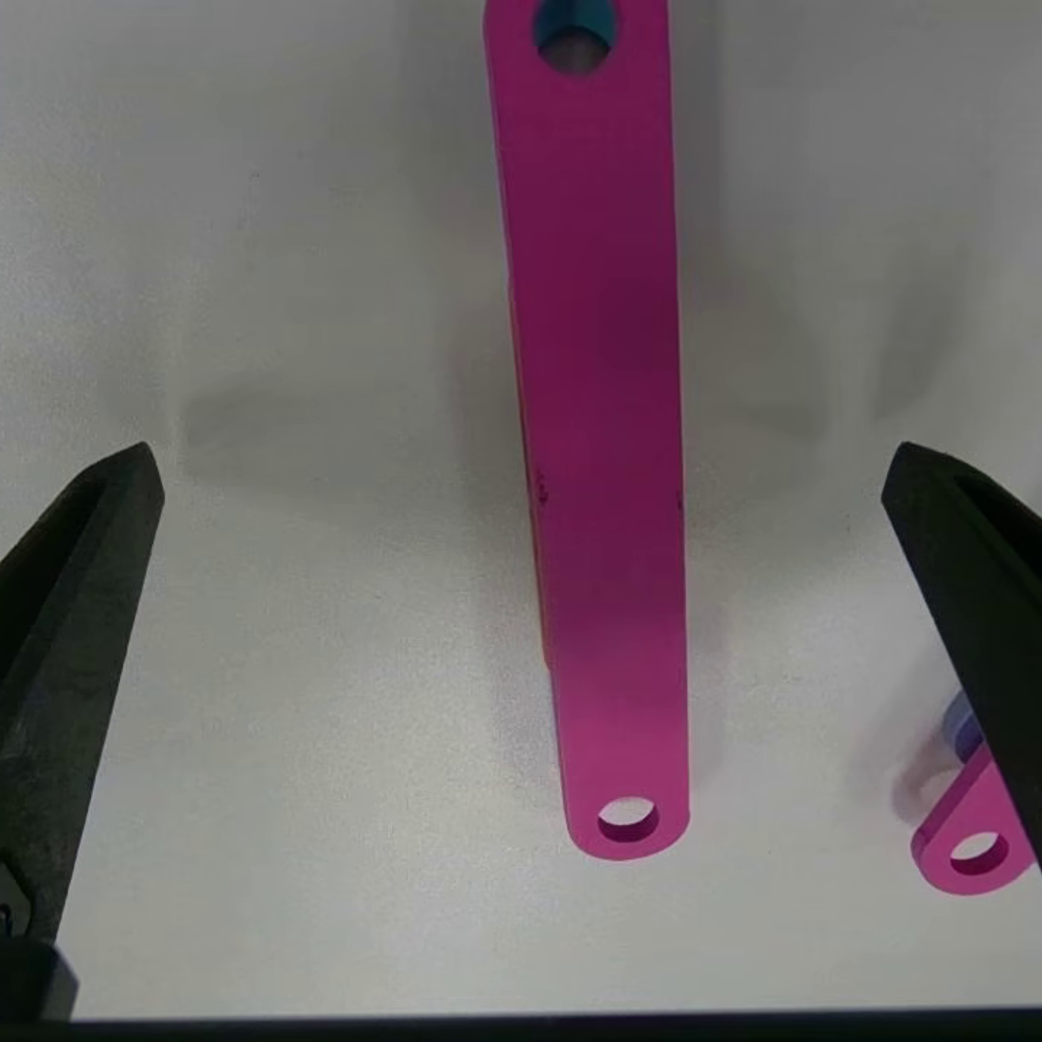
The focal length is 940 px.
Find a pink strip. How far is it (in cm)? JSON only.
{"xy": [579, 125], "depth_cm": 10.3}
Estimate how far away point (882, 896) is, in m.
0.17
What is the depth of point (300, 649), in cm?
14.3
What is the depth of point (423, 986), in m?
0.17
